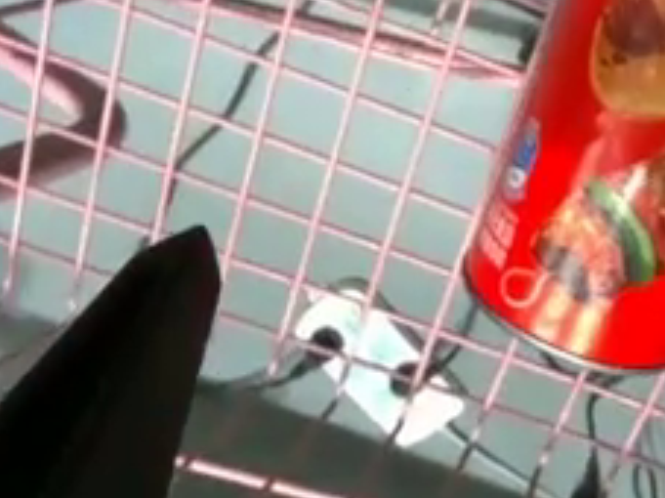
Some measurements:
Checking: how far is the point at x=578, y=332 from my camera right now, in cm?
23.9 centimetres

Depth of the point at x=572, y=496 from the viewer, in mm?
1089 millimetres

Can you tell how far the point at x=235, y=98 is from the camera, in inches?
38.6 inches

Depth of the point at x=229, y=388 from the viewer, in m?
1.116 metres

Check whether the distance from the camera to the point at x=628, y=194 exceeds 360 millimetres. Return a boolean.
false

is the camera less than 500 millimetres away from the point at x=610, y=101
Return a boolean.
true

